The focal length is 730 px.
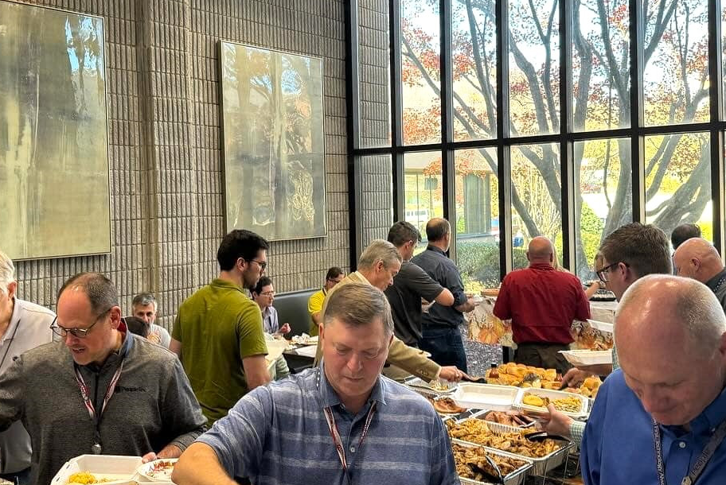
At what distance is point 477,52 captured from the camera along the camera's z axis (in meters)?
7.81

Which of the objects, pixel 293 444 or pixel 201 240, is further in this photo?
pixel 201 240

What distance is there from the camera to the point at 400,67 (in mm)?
8553

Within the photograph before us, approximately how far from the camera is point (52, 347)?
8.38 feet

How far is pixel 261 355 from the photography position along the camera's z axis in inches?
151

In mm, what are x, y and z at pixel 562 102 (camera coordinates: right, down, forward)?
(1962, -1384, 7295)

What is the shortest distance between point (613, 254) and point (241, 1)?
5735 mm

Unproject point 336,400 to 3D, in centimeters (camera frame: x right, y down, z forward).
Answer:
(-8, 44, 208)

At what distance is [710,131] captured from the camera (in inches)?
260

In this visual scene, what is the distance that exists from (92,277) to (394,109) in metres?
6.58

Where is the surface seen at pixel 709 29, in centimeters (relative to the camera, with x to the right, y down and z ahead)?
(305, -189, 654)

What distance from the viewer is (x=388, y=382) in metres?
2.23

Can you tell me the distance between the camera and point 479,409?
385 centimetres

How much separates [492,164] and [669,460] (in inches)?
246

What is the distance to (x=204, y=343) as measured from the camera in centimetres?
394

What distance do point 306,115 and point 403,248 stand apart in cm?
259

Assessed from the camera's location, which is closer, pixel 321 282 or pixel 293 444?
pixel 293 444

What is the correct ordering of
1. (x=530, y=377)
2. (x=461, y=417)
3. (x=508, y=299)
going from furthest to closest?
(x=508, y=299), (x=530, y=377), (x=461, y=417)

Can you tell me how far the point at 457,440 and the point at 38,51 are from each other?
4.61 metres

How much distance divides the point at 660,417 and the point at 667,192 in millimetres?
5617

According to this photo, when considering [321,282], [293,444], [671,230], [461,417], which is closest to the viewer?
[293,444]

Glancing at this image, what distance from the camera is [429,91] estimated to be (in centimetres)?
831
